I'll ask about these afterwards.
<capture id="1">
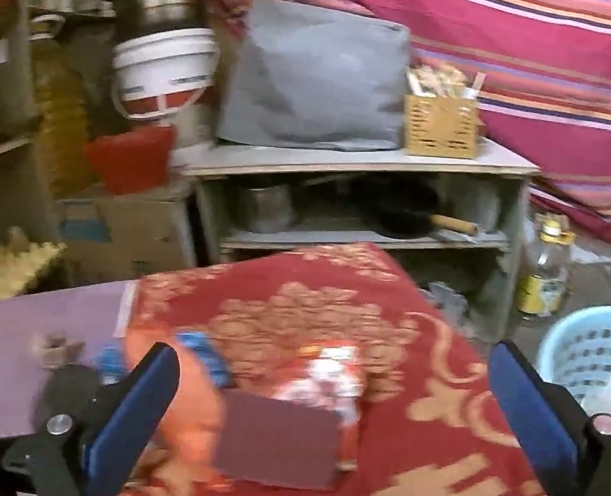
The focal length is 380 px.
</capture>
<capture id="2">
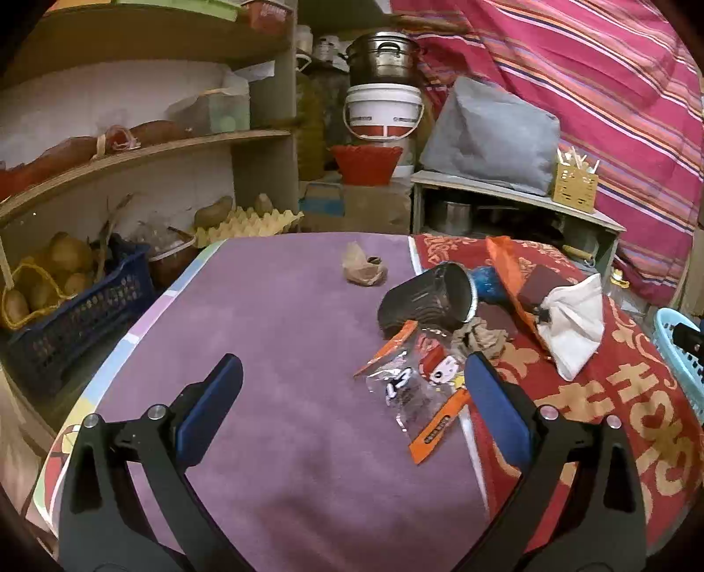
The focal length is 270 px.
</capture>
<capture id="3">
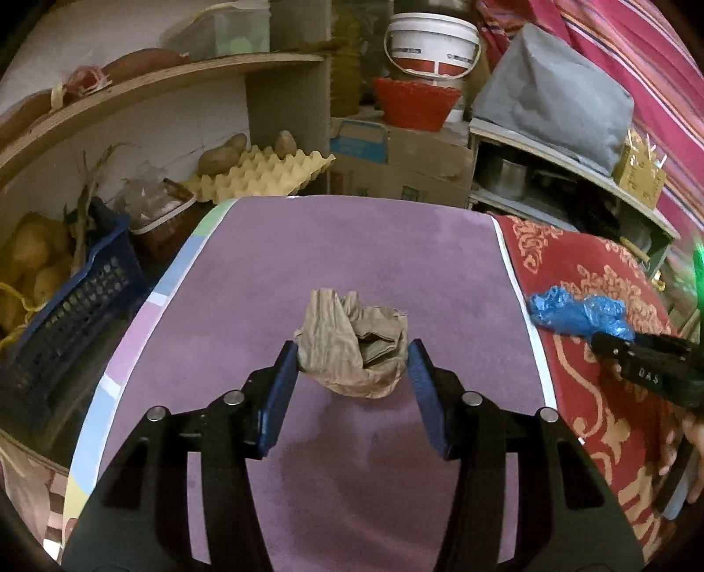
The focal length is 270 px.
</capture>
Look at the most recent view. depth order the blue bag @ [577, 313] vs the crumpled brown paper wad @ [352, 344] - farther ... blue bag
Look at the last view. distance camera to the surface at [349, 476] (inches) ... 5.0
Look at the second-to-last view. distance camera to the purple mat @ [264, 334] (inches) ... 10.5
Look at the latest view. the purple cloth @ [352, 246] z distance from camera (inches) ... 10.8
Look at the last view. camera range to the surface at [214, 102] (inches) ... 20.5
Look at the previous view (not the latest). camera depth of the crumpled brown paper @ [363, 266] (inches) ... 13.2
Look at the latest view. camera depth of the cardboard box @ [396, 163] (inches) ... 23.4
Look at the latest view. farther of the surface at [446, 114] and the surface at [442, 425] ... surface at [446, 114]
